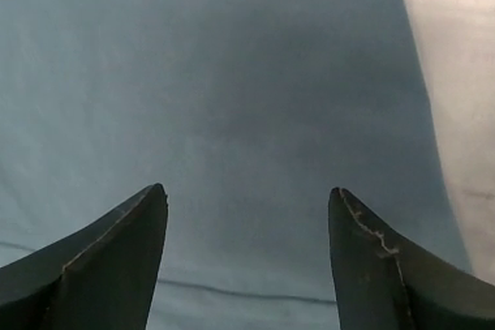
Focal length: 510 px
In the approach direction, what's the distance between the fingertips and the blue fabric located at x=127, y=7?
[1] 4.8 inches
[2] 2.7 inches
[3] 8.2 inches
[2]
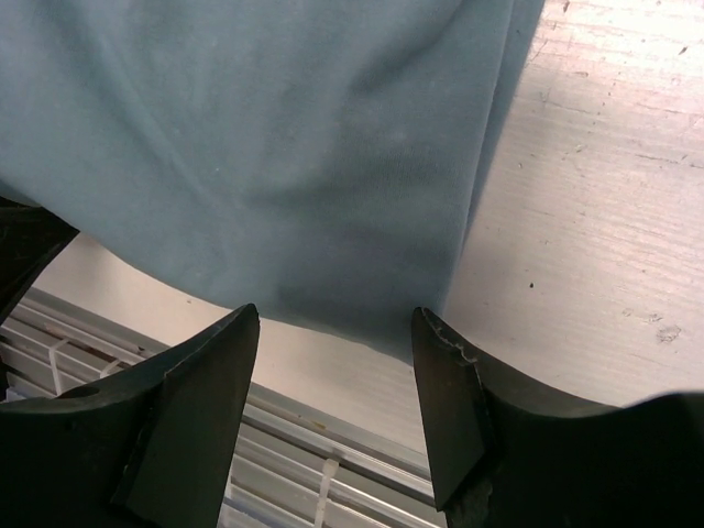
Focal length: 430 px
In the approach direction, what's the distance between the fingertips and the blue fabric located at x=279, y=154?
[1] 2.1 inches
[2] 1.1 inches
[1]
